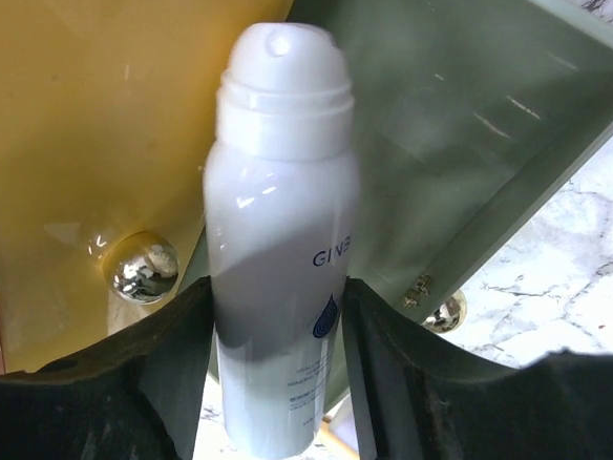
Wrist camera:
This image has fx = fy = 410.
distance camera to point (353, 59): 7.3 inches
distance camera to point (316, 117): 3.7 inches
distance camera to point (431, 48): 6.7 inches
distance camera to point (271, 383): 5.3 inches
distance camera to point (535, 74): 6.3 inches
